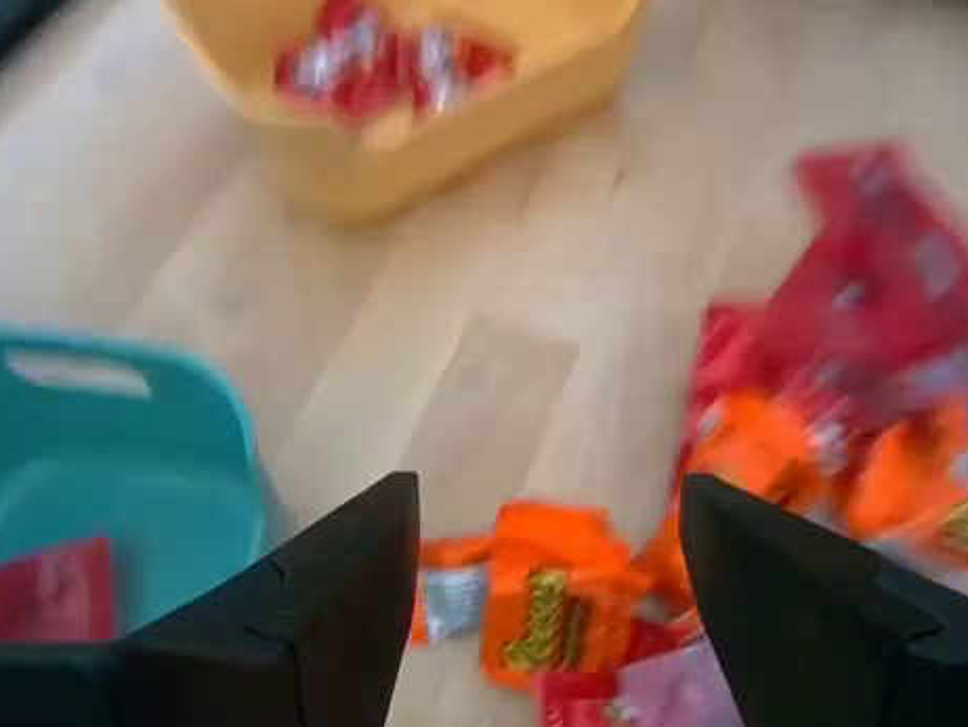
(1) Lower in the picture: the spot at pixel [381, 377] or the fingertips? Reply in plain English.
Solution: In the picture, the fingertips appear lower than the spot at pixel [381, 377].
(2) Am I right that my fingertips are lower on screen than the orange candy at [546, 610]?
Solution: No.
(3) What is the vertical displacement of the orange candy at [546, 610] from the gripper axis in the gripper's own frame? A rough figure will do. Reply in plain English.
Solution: In the gripper's frame, the orange candy at [546, 610]'s up/down displacement from the approach line is 8 cm down.
